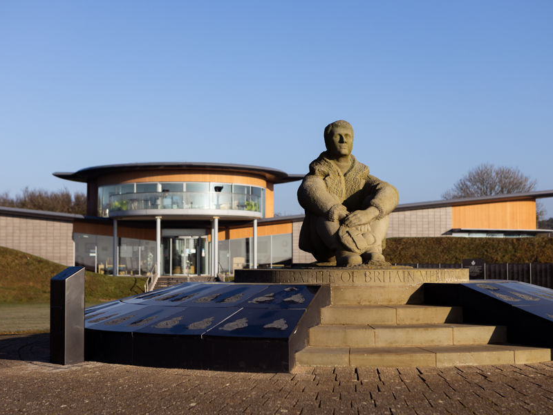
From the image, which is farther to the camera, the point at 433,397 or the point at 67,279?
the point at 67,279

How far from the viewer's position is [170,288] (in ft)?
36.5

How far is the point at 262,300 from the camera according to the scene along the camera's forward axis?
864 centimetres

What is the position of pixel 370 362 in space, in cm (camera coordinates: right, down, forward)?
(117, 194, 736)

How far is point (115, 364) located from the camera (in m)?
7.78

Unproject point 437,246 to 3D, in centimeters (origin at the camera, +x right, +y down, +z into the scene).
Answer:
(972, 236, 3555)

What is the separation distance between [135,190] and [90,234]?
4050mm

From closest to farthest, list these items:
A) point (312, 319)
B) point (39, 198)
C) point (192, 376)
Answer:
point (192, 376) → point (312, 319) → point (39, 198)

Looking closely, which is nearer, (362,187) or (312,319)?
(312,319)

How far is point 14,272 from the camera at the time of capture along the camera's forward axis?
1233 inches

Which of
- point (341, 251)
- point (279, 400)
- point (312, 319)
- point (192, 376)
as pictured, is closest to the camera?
point (279, 400)

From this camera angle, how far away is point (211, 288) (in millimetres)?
9929

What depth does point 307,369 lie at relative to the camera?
7.18 meters

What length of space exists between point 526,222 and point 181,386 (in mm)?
39838

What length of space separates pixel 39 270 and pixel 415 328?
2824 cm

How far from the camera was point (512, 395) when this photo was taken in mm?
5824

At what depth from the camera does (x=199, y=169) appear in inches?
1493

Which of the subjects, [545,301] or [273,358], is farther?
[545,301]

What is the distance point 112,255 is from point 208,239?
6.34m

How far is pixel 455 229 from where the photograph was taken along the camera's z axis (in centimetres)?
3998

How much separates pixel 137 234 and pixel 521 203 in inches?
1053

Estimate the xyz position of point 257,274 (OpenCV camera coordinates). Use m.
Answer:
(-0.35, 1.23, 10.79)

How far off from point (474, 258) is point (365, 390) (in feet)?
95.0
